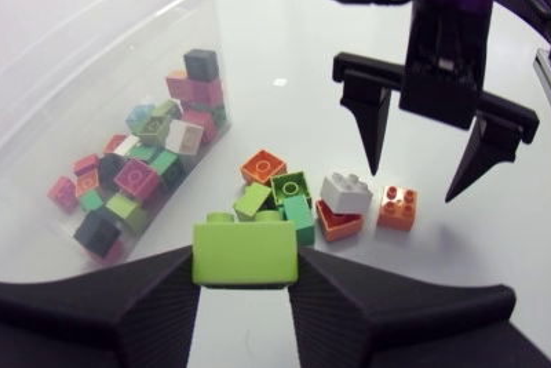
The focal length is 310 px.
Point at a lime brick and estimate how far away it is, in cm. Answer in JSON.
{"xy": [243, 251], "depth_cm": 9.9}
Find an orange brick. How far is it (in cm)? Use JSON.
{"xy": [398, 199], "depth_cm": 24.4}
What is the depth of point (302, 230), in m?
0.236
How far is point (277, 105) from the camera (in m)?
0.387
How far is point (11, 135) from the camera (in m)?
0.139
